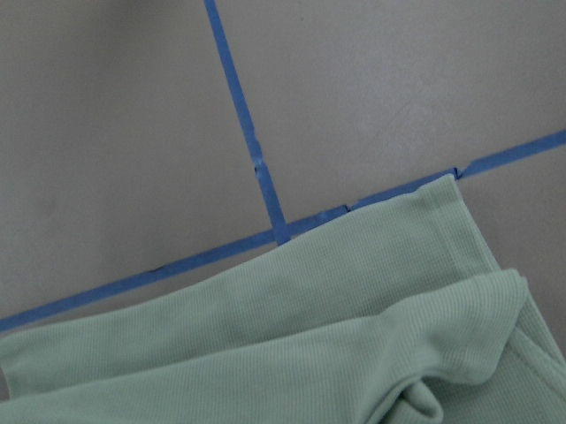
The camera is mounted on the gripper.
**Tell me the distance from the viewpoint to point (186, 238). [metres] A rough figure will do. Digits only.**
0.28

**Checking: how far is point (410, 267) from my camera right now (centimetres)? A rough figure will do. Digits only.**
24

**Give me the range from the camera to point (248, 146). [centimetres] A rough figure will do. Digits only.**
31

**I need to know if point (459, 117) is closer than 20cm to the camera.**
no

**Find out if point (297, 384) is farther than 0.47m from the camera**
no

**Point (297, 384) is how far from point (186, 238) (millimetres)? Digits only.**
124

